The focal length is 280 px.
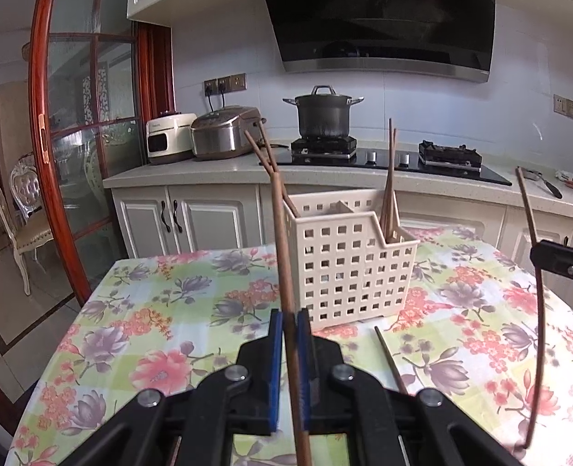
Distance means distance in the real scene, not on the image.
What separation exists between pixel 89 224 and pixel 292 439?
143.3 cm

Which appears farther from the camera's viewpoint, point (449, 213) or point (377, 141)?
point (377, 141)

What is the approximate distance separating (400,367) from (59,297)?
235.6cm

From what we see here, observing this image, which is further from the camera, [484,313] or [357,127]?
[357,127]

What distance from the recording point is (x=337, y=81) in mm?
1162

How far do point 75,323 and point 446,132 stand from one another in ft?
4.664

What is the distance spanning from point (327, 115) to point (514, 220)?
692mm

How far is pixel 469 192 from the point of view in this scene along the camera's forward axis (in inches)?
24.65

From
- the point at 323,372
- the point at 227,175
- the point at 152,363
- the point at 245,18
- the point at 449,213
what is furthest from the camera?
the point at 245,18

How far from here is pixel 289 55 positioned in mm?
1067

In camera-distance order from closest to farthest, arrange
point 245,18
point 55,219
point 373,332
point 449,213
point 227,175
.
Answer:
point 373,332, point 449,213, point 227,175, point 55,219, point 245,18

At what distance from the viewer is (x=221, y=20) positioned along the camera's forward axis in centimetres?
118.8

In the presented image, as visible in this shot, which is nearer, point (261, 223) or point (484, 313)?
point (484, 313)

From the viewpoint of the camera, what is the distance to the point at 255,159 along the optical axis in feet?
3.350

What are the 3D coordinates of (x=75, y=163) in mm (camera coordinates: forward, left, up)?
(1055, 1016, 348)

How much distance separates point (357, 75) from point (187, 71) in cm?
94.7

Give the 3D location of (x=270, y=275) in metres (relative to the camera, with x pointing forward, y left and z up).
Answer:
(0.456, 0.027, -0.069)

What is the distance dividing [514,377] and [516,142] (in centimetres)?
125.3

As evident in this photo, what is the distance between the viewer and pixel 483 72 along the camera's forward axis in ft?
2.698

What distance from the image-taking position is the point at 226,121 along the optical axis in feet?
3.413

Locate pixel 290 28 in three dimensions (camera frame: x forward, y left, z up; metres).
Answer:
(0.952, -0.015, 0.852)

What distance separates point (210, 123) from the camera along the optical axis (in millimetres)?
1049

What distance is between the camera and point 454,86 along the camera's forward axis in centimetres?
97.8
